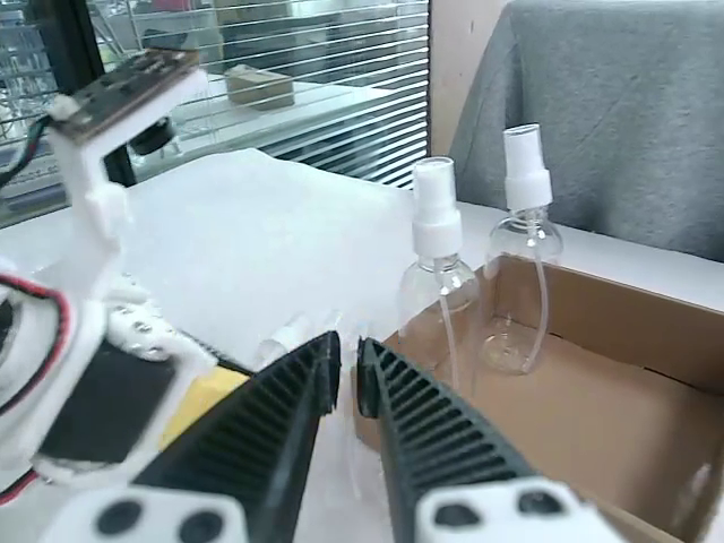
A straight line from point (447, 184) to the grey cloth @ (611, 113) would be 35 centimeters long.
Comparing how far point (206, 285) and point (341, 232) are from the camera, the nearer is point (206, 285).
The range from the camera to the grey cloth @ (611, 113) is 50 centimeters.
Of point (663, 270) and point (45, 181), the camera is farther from point (45, 181).
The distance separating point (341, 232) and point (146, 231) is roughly 22 centimeters.
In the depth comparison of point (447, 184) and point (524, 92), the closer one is point (447, 184).
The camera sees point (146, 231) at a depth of 58 centimeters.
